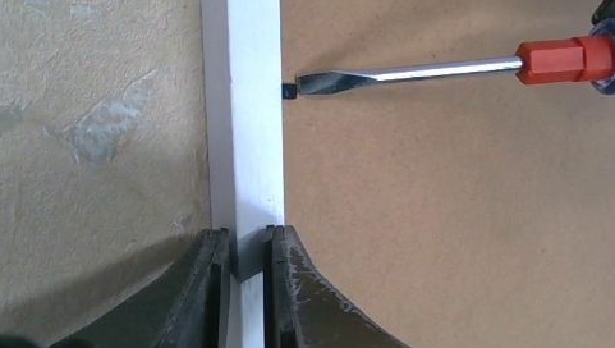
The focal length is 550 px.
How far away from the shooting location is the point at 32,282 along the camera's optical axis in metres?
0.129

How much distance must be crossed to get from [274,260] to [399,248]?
0.285ft

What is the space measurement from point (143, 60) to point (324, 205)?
0.230ft

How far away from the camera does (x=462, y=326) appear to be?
0.744ft

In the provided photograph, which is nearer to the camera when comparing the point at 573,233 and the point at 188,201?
the point at 188,201

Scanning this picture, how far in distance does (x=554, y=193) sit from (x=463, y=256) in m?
0.062

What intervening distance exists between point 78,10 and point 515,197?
0.601ft

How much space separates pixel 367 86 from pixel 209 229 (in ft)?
0.208

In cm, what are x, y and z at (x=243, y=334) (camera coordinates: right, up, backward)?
(-1.9, -4.6, -15.9)

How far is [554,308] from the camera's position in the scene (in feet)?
0.889

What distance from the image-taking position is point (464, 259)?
219 millimetres

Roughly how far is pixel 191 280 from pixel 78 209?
0.149 feet

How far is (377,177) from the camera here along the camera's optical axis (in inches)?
7.17

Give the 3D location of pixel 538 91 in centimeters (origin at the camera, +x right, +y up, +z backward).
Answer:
(9.4, 3.4, -22.6)

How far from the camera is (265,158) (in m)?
0.149

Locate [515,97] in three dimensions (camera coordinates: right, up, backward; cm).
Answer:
(8.1, 3.0, -21.8)

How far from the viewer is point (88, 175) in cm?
13.1

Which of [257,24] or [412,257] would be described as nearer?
[257,24]

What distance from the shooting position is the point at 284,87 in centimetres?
15.2

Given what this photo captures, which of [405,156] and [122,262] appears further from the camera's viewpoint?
[405,156]

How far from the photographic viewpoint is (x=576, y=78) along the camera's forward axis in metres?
0.157

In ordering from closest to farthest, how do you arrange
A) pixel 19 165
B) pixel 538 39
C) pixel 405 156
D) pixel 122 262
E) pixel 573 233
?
1. pixel 19 165
2. pixel 122 262
3. pixel 405 156
4. pixel 538 39
5. pixel 573 233

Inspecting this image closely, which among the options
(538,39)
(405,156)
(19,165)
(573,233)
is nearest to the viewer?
(19,165)
